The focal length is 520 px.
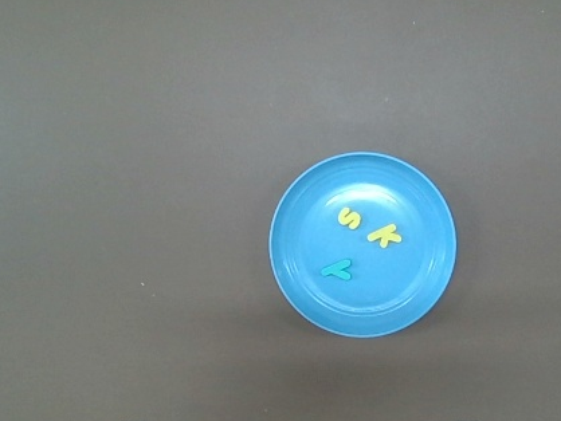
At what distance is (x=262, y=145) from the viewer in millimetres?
583

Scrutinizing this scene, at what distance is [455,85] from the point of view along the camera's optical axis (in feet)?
1.795

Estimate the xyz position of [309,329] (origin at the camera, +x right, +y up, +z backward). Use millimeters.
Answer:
(33, -134, -582)

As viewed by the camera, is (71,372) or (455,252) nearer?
(455,252)

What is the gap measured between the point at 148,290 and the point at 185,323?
2.27 inches

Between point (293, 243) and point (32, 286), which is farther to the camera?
point (32, 286)

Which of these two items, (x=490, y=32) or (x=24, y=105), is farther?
(x=24, y=105)

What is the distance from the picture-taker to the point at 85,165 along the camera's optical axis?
2.023ft

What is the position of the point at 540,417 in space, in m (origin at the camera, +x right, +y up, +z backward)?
(0.291, -0.233, -0.543)

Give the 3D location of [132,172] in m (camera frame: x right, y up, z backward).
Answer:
(-0.165, 0.042, -0.608)

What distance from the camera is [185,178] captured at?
598 mm

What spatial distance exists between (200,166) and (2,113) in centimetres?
23.7

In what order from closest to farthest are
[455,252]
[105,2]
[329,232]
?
[455,252]
[329,232]
[105,2]

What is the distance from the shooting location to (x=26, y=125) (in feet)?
2.053

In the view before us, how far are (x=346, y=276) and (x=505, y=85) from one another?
0.876 feet

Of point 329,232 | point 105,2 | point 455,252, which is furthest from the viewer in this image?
point 105,2

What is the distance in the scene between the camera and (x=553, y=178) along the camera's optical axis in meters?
0.534

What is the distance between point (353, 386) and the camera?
1.890ft

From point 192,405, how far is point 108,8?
0.457 m

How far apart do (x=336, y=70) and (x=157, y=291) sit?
1.046ft

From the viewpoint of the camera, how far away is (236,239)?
23.29 inches

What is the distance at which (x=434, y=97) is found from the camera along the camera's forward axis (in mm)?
551

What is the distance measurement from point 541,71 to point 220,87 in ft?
1.135
